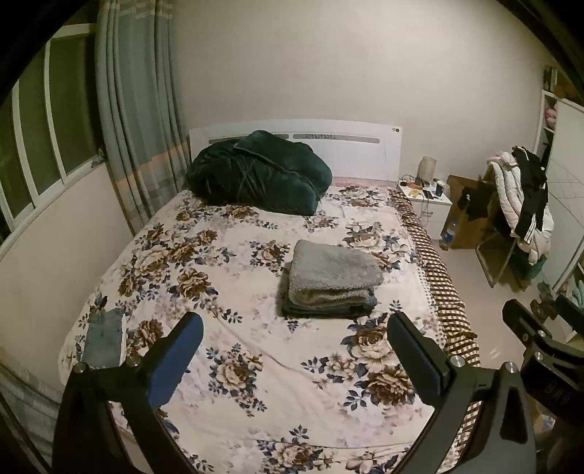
please estimate depth for the spot at (341, 78)
Answer in mm. Roughly is fine.

Around 1280 mm.

Let me know the depth of the spot at (250, 262). Answer in mm. Roughly is fine.

Around 940 mm.

Tell me the distance from the camera to the spot at (458, 243). Answer in mm. Roughly is fine.

Around 1607 mm.

From the camera, how far is the spot at (433, 319) in mm? Roughly is fine.

Around 659 mm.

Of the spot at (149, 314) and the spot at (432, 92), which one is farther from the camera?

The spot at (432, 92).

Give me the depth of the spot at (116, 195). Answer in mm. Roughly is fine.

Around 1108 mm.

